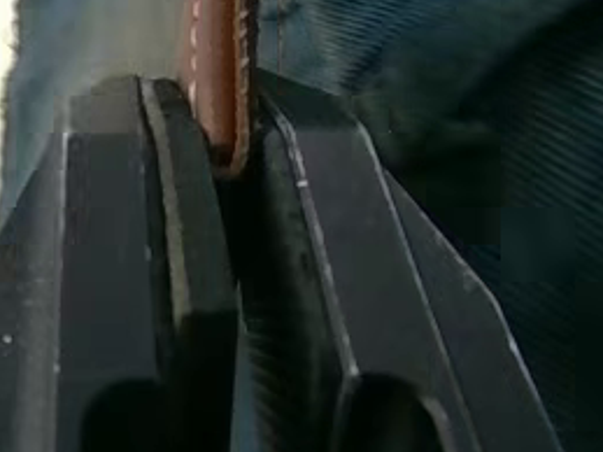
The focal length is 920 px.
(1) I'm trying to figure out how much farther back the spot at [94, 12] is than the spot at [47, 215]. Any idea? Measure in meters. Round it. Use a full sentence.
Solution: The depth offset of the spot at [94, 12] relative to the spot at [47, 215] is 0.28 m.
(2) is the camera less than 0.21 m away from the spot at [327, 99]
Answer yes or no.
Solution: yes
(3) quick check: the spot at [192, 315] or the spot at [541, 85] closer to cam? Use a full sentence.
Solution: Comparing the spot at [192, 315] and the spot at [541, 85], the smaller distance from the camera belongs to the spot at [192, 315].
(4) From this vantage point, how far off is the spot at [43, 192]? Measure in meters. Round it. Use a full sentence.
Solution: Along the camera's viewing axis, the spot at [43, 192] is 0.07 m out.
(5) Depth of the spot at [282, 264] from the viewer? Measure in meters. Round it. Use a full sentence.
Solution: The spot at [282, 264] appears at a camera distance of 0.07 m.
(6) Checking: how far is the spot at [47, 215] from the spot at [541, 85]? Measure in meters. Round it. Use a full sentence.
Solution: The distance separating the spot at [47, 215] and the spot at [541, 85] is roughly 0.06 m.
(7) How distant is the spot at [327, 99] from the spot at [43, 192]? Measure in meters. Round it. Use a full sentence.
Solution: The distance from the spot at [43, 192] to the spot at [327, 99] is 0.03 m.
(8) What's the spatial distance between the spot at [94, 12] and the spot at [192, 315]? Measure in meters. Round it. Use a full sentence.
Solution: Between the spot at [94, 12] and the spot at [192, 315], the distance is 0.30 m.
